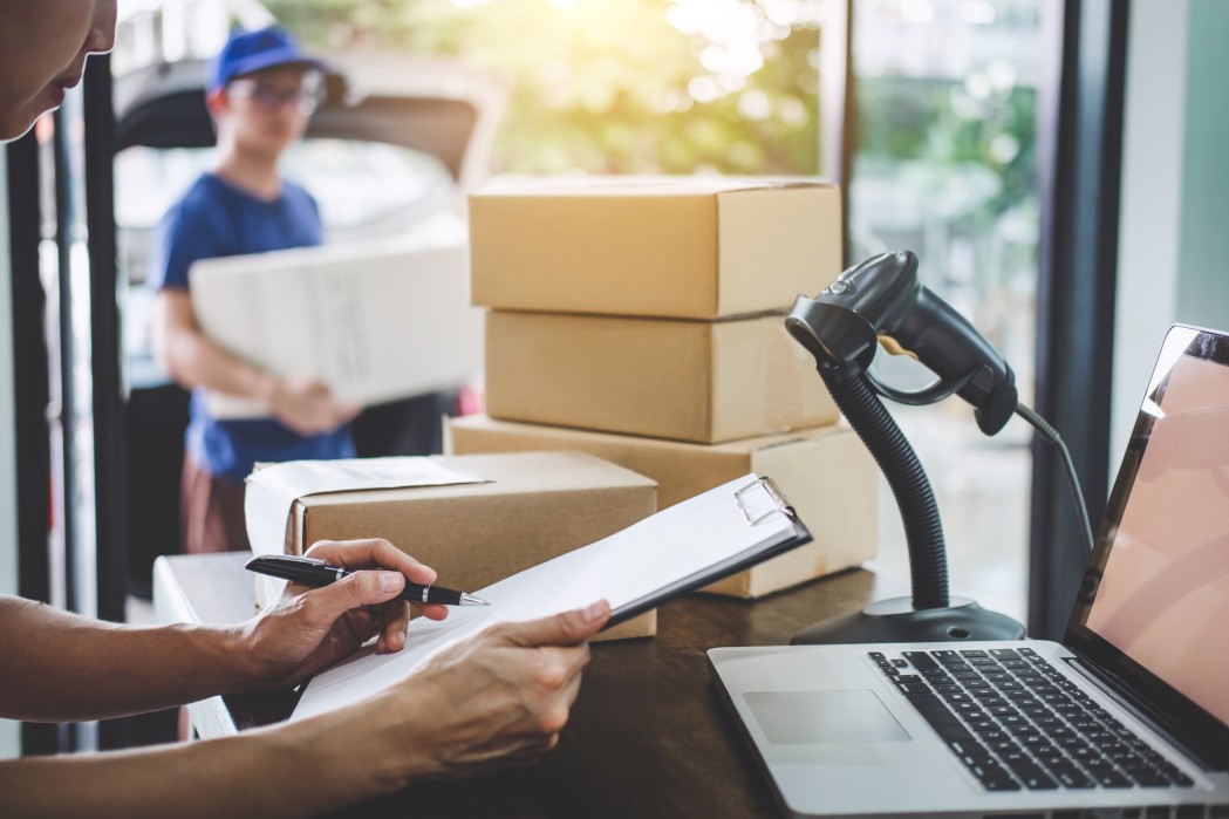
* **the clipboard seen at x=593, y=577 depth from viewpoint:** 105 cm.
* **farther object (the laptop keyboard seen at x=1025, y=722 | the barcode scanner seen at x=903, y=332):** The barcode scanner.
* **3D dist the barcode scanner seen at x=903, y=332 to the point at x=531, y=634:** 35 cm.
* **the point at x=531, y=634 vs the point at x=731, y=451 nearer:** The point at x=531, y=634.
